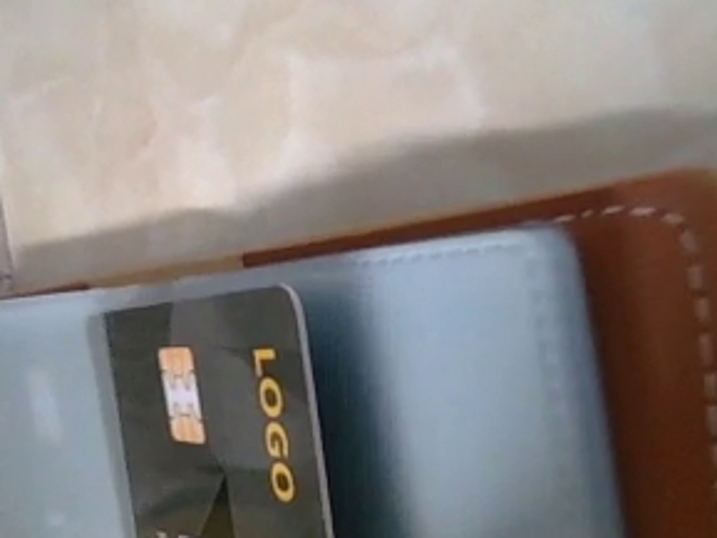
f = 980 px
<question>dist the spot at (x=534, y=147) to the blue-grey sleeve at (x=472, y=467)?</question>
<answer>1.2 inches</answer>
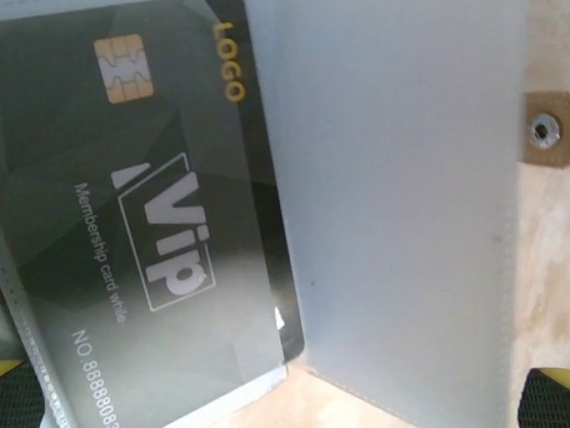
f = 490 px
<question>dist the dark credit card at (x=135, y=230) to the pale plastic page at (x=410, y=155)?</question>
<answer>2.2 inches</answer>
